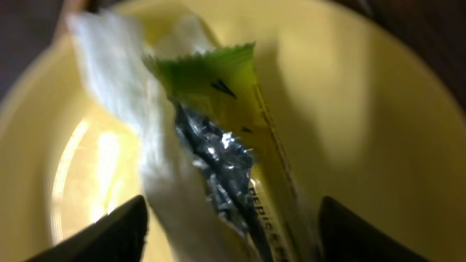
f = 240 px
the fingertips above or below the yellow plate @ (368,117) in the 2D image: below
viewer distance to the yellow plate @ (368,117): 98 mm
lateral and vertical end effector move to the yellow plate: 57 mm to the right; 35 mm up
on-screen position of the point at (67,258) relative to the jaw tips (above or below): below
